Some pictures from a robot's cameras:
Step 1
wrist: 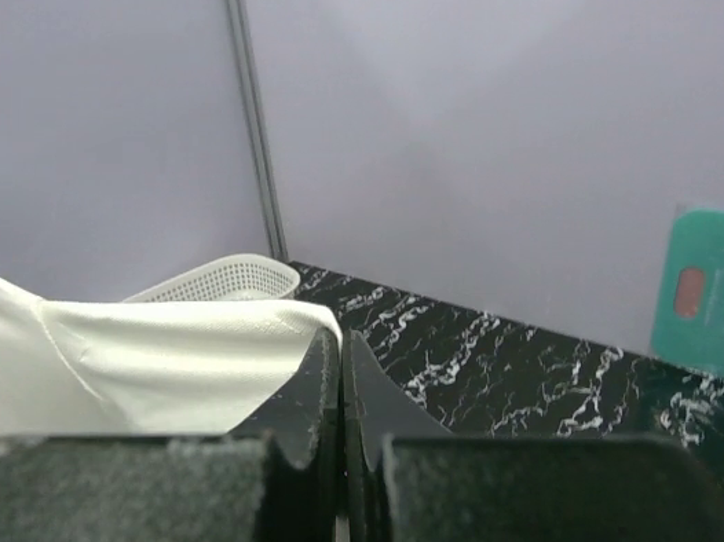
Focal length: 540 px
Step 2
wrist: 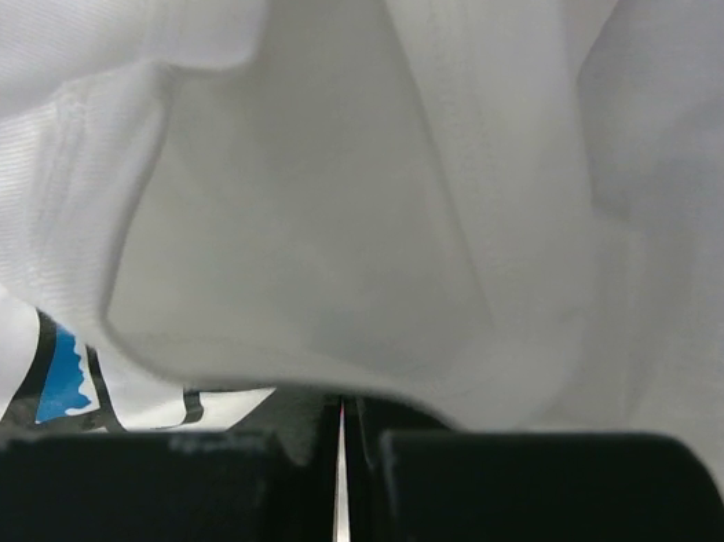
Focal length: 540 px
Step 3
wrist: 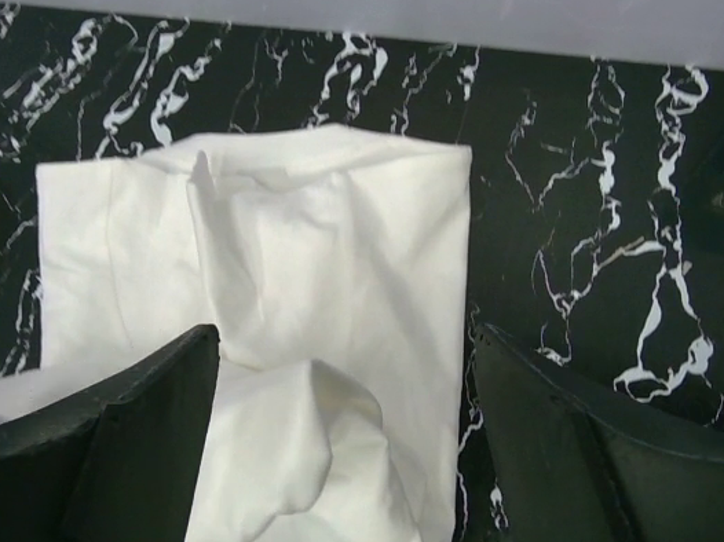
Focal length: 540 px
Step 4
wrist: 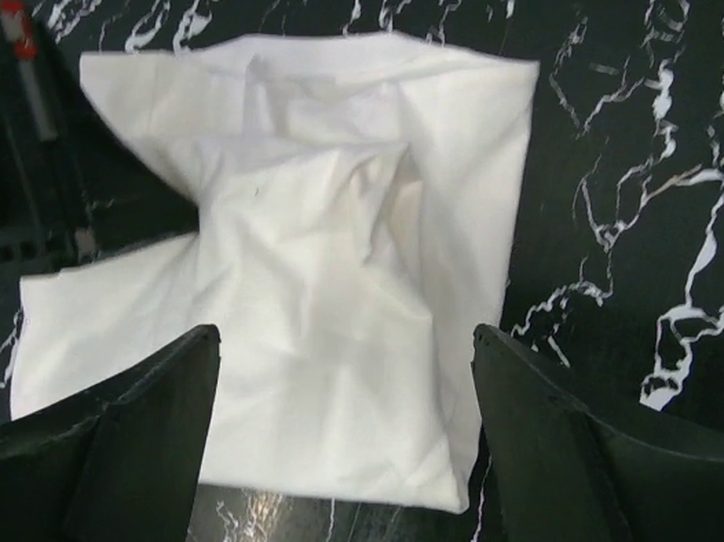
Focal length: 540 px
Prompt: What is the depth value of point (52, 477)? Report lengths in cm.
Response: ~6.7 cm

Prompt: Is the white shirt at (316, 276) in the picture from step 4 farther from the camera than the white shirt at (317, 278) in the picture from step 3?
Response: No

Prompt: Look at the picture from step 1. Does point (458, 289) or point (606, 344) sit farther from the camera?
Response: Point (458, 289)

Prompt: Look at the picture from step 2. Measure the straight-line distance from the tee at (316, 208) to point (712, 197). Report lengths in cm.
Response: ~8.2 cm

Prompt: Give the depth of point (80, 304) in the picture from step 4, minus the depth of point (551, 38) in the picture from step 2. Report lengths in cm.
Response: 21.0 cm

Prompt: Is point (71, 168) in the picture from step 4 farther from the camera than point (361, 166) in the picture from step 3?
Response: No

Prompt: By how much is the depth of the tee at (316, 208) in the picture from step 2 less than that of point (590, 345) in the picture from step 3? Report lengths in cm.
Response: 18.0 cm

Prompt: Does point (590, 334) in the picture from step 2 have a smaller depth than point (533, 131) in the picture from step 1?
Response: Yes

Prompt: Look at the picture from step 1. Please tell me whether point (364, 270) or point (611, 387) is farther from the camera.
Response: Point (364, 270)

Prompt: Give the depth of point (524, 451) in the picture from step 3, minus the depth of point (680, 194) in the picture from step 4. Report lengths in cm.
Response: -17.5 cm

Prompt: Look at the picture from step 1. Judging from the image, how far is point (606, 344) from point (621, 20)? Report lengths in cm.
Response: ~48.9 cm

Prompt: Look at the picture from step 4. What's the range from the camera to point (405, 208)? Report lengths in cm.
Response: ~26.4 cm

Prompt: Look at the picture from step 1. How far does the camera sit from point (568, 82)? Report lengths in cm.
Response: ~74.5 cm

